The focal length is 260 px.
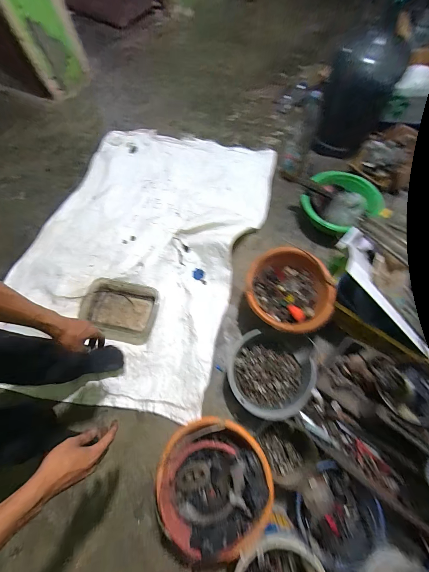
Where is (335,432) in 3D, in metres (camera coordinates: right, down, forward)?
(0.317, 0.384, 0.674)

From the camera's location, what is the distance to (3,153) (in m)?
1.240

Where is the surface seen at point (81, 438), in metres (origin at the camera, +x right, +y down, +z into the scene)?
(-0.224, 0.257, 0.433)

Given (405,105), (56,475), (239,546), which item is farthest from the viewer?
(405,105)

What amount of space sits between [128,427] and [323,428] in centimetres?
54.5

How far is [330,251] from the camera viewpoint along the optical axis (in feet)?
3.048

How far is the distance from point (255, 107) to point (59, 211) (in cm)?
107.8

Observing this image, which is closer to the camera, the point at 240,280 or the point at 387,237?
the point at 387,237

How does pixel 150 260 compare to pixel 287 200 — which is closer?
pixel 150 260

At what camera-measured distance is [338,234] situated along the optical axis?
872 millimetres

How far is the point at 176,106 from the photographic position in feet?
4.121

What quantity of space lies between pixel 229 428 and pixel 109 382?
16.55 inches

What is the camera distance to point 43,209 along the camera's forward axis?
43.33 inches

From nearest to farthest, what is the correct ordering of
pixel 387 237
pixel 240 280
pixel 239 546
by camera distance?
pixel 239 546
pixel 387 237
pixel 240 280

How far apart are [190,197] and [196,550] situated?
3.483 feet

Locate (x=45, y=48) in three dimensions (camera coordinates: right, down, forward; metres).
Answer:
(-0.746, -1.050, 1.135)

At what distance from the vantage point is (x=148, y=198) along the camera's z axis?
1.095 meters

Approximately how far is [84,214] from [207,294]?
0.623m

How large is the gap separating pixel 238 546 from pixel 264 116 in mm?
1536

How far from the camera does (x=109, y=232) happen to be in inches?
40.58

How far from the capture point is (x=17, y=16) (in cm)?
100.2

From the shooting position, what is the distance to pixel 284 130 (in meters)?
1.222

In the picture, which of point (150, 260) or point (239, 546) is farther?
point (150, 260)
